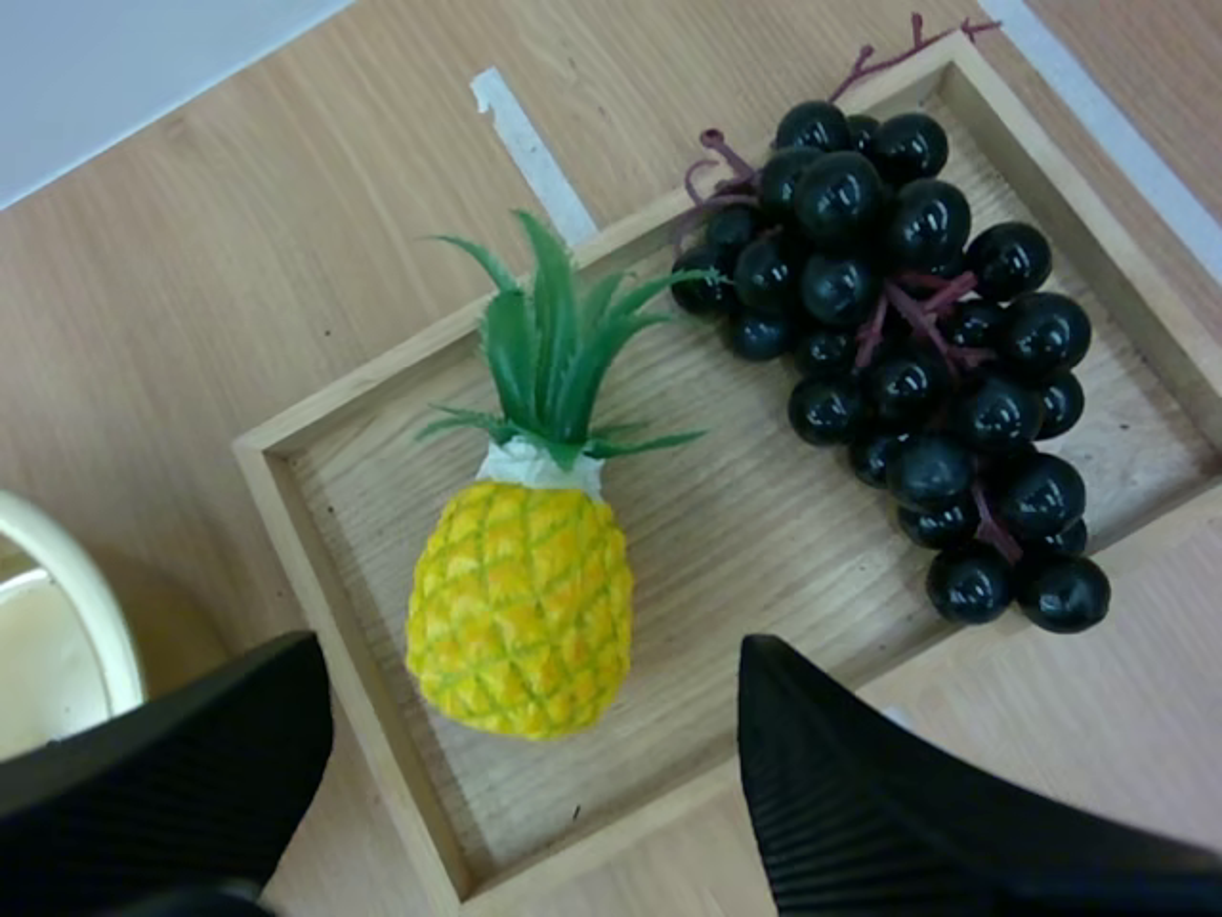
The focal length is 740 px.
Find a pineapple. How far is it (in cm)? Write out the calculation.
Location: (520, 612)
Edge pixels: (527, 738), (575, 290)
Apparent span = sqrt((575 - 527)**2 + (738 - 290)**2) = 451 px
Real span ~ 10.9 cm
Distance = focal length * real span / apparent span = 740 * 10.9 / 451 = 17.9 cm
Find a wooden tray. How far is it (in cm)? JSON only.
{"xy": [753, 530], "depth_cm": 22.3}
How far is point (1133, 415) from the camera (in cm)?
21.6
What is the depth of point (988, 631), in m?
0.195
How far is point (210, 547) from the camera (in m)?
0.253
